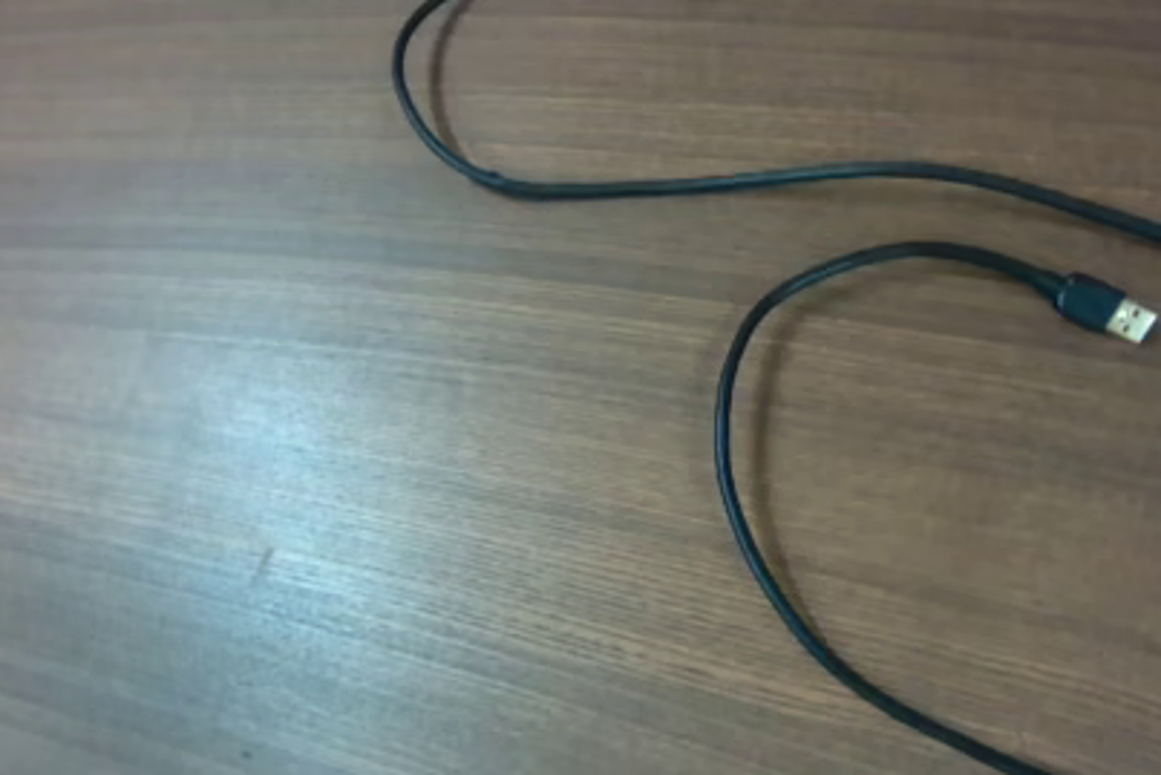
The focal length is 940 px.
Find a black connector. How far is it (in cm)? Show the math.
Pixel: (1090, 301)
Opposite edges: (1063, 289), (1148, 331)
Size in the image = √((1148 - 1063)² + (331 - 289)²) = 95 px
True size ≈ 3.3 cm
Distance = focal length × true size / size in the image = 940 × 3.3 / 95 = 32.7 cm
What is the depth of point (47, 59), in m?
0.54
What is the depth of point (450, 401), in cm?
40.2
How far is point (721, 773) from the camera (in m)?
0.33
